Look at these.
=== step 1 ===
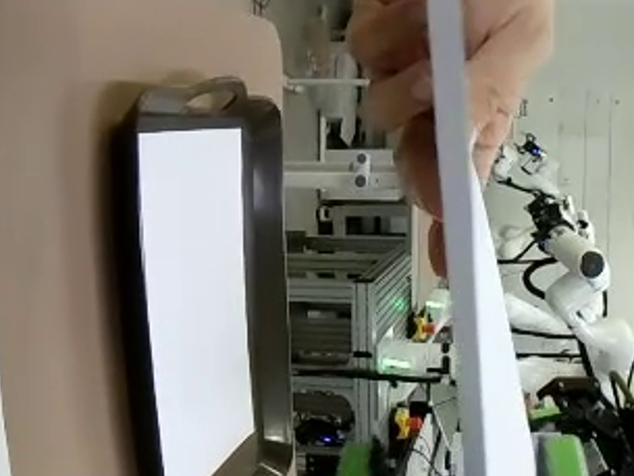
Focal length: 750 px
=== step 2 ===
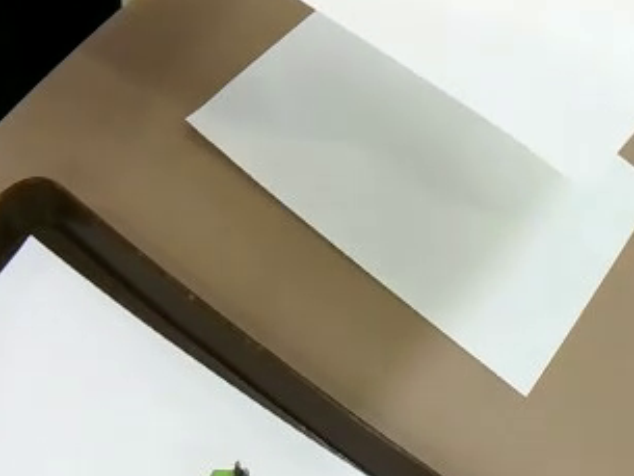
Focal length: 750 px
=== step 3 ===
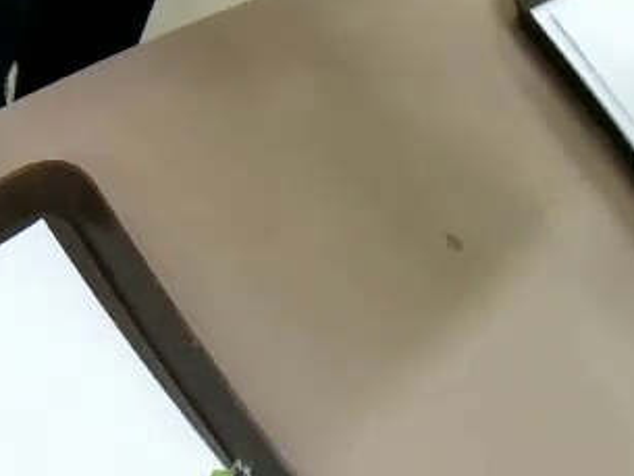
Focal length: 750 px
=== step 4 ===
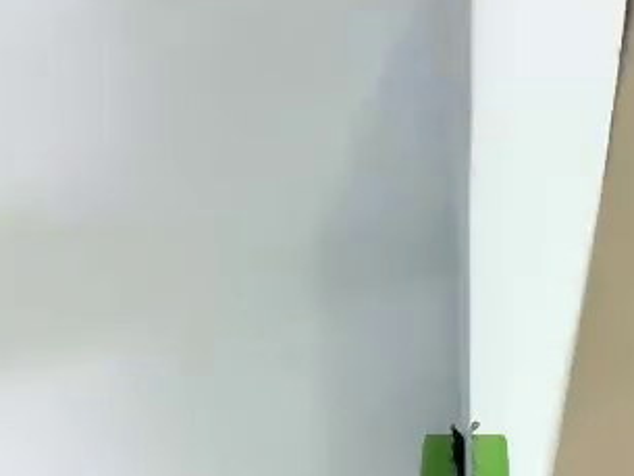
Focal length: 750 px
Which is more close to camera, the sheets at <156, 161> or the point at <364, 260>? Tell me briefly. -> Should be the sheets at <156, 161>.
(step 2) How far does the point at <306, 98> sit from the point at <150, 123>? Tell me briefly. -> Estimated: 11.2 centimetres.
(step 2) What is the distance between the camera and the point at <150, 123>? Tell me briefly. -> About 51.0 centimetres from the camera.
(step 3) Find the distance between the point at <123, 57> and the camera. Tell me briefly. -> Somewhere near 50.3 centimetres.
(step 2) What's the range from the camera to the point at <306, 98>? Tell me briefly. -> Somewhere near 53.3 centimetres.
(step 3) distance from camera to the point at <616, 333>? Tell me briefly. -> It's about 57.1 centimetres away.
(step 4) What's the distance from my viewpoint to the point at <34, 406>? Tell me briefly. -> About 20.6 centimetres from the camera.
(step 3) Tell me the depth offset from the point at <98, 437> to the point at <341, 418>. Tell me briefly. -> It's 6.2 centimetres farther away.
